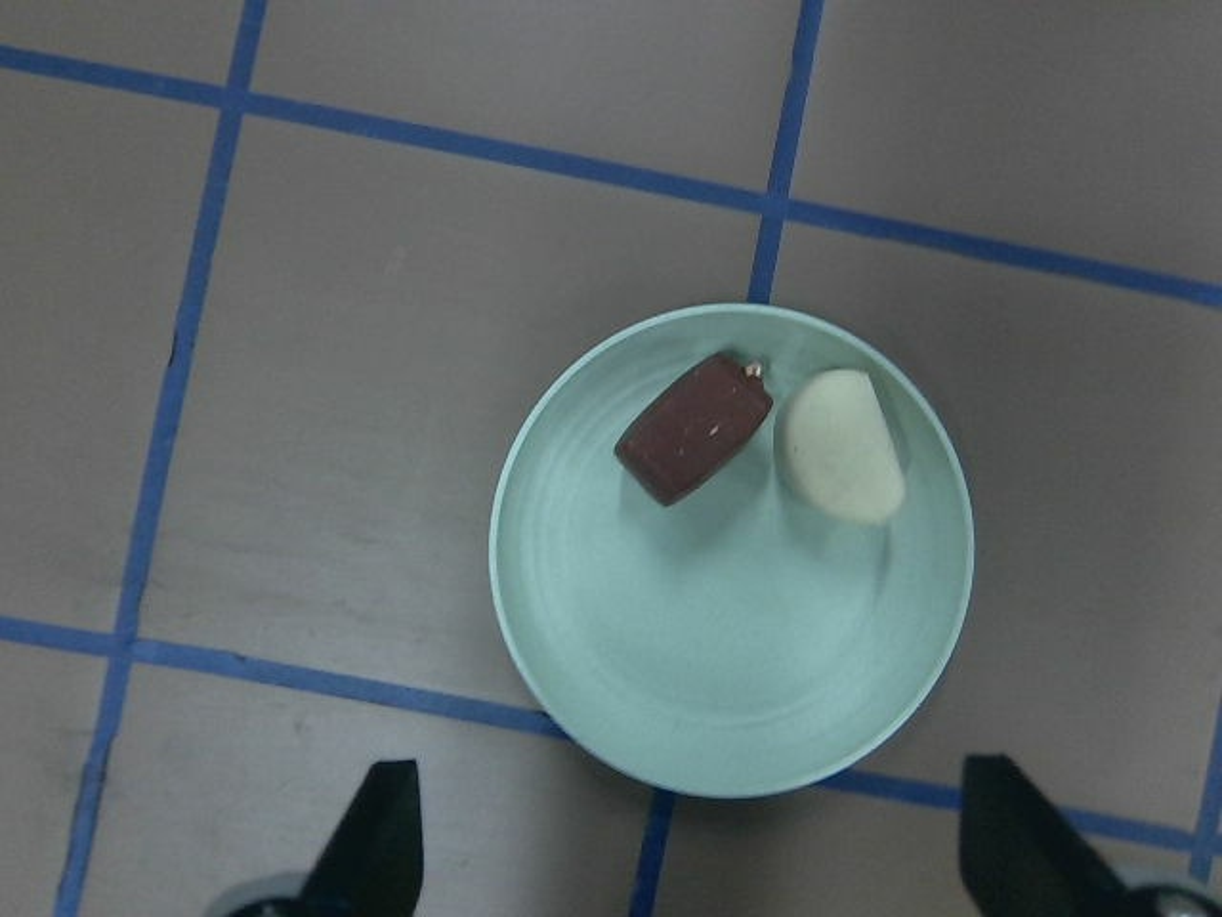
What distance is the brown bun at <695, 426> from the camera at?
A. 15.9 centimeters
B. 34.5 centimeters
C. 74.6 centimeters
B
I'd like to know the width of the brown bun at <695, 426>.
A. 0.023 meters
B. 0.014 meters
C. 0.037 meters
C
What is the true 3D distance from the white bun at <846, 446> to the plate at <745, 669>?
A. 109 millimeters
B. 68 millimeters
A
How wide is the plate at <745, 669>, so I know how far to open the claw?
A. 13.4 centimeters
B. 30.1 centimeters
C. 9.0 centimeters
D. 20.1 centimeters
D
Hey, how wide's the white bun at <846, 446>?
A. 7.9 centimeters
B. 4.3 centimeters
B
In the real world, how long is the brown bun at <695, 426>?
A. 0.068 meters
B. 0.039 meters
A
